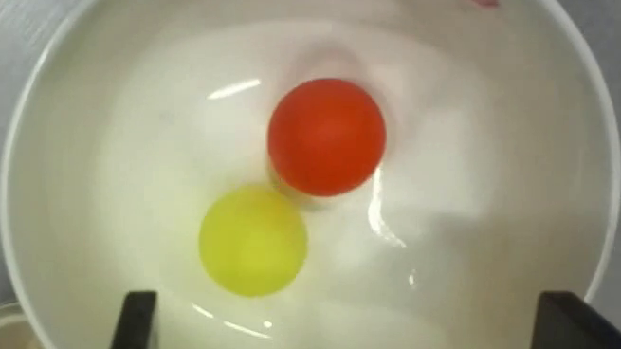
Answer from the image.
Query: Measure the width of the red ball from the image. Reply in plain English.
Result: Measured across, the red ball comes to 1.5 inches.
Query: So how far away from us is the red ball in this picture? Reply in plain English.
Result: Seen from the camera, the red ball lies at a depth of 8.8 inches.
